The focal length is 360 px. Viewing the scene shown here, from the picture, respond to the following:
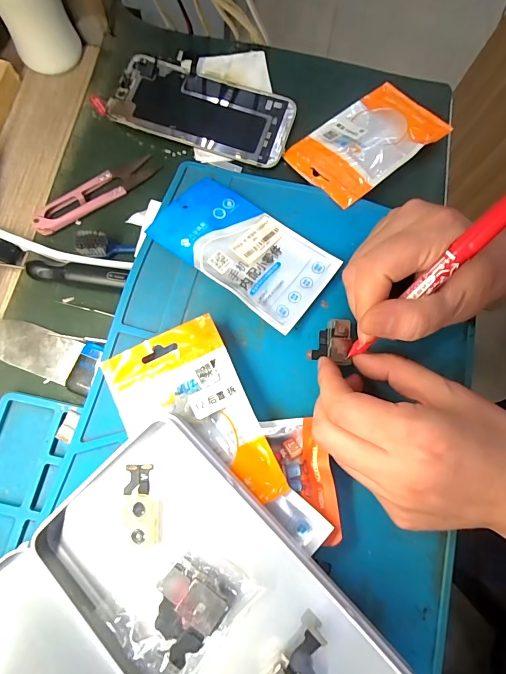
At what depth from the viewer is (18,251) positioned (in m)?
0.255

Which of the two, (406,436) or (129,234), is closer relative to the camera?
(406,436)

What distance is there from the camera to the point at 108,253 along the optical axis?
259mm

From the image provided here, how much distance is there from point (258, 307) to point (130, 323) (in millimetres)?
85

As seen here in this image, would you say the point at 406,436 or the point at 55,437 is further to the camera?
the point at 55,437

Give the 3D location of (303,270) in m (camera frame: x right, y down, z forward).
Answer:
(0.035, -0.047, 0.252)

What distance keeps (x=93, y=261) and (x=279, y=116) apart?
0.192 meters

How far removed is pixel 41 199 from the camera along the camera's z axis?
0.903 feet

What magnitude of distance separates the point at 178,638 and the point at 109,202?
278 millimetres

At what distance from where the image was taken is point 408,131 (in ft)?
0.966

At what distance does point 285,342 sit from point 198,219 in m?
0.107

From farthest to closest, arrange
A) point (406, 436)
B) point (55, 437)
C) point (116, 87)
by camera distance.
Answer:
point (116, 87)
point (55, 437)
point (406, 436)

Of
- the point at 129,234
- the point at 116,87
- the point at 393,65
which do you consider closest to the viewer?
the point at 129,234

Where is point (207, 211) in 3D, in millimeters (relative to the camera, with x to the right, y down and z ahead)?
(-33, -90, 261)

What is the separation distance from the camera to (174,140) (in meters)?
0.291

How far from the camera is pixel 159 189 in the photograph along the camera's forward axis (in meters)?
0.282

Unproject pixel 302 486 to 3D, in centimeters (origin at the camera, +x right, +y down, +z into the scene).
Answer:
(2.9, 8.9, 21.5)

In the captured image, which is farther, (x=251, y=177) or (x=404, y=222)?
(x=251, y=177)

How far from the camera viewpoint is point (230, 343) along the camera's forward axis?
0.790ft

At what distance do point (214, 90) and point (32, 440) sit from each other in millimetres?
301

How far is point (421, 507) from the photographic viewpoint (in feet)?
0.609

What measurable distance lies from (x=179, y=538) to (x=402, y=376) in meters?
0.157

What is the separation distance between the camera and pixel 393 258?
190mm
